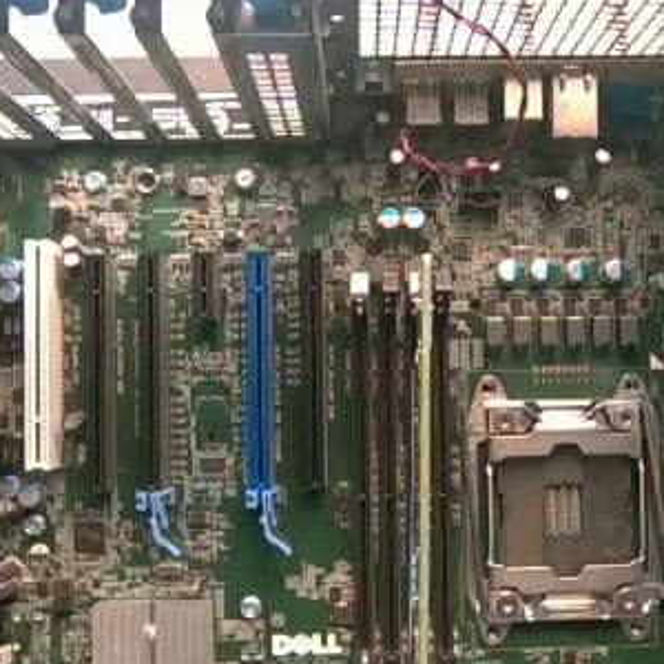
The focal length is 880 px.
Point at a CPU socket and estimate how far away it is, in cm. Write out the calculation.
Pixel: (567, 534)
Opposite edges: (566, 402), (569, 621)
Size in pixels = √((569 - 566)² + (621 - 402)²) = 219 px
Real size ≈ 8.4 cm
Distance from the camera = focal length · real size / size in pixels = 880 · 8.4 / 219 = 33.8 cm
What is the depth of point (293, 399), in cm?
33.8
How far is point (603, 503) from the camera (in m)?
0.34
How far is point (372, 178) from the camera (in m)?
0.34
